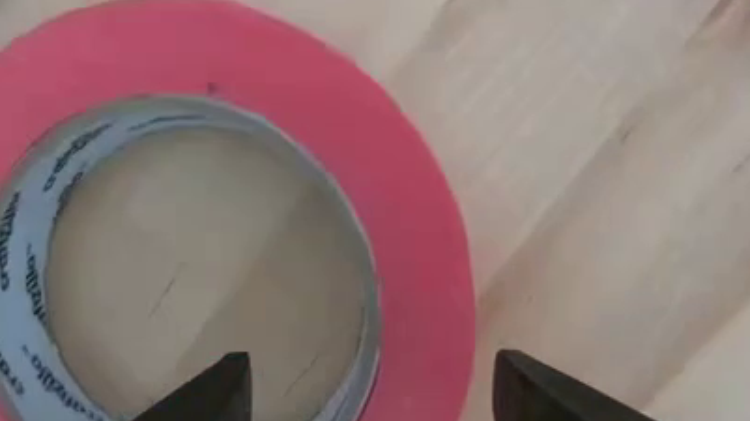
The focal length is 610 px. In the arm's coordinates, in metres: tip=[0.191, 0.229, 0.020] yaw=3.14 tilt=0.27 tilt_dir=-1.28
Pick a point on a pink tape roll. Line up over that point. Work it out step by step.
Pink tape roll: pixel (186, 45)
Going straight down, the gripper lands at: (378, 368)
Gap right in the image ≈ -0.035 m
Gap up in the image ≈ 0.059 m
Image right, in the arm's axes = (cos(yaw), sin(yaw)) = (cos(3.14), sin(3.14)) = (-1.000, 0.002)
Image up, in the arm's axes = (-sin(yaw), cos(yaw)) = (-0.002, -1.000)
Move = gap right × image right + gap up × image up = -0.035 × (-1.000, 0.002) + 0.059 × (-0.002, -1.000) = (0.035, -0.059) m
Goal = tip + move = (0.191, 0.229) + (0.035, -0.059) = (0.226, 0.170) m
Length of the move = √(0.035² + (-0.059)²) = 0.069 m
Lined up to begin with (within 0.02 m)? 0.069 ≥ 0.02, so no
